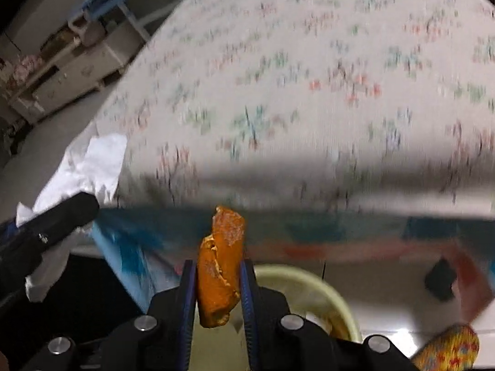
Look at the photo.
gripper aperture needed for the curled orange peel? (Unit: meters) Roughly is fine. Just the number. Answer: 0.02
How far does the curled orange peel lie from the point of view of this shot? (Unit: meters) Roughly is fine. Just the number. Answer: 0.11
